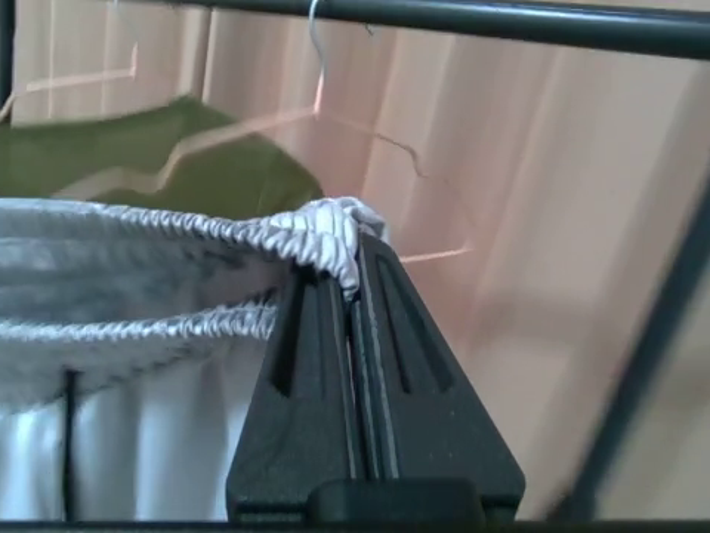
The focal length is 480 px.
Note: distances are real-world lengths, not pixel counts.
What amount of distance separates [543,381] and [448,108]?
0.351 m

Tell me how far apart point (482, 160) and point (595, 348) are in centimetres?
25.3

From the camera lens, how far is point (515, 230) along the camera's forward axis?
1.915 ft

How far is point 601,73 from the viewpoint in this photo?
1.684 feet

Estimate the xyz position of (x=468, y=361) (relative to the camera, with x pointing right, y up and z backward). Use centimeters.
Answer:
(14.7, -12.5, -64.3)

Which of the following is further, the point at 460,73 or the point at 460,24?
the point at 460,73

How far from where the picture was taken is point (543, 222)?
568 mm

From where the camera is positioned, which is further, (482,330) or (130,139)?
(482,330)

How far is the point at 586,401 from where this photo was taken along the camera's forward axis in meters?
0.592

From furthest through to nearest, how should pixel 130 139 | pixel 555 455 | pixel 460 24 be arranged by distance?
pixel 555 455 → pixel 130 139 → pixel 460 24

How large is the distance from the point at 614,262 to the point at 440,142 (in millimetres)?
237

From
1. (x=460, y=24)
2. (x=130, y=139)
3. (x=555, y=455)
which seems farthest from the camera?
(x=555, y=455)

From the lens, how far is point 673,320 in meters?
0.287

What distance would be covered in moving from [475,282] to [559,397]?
171 mm

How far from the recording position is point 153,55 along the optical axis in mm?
755

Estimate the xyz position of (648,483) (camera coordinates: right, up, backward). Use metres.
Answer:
(0.338, -0.251, -0.581)

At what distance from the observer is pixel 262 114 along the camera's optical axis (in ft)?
2.293

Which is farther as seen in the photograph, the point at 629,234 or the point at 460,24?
the point at 629,234

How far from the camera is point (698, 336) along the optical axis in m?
0.528

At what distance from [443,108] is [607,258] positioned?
251 mm

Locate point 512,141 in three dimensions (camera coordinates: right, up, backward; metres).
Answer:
(0.178, 0.143, -0.563)

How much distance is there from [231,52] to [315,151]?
20.1cm

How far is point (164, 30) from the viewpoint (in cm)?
73.9
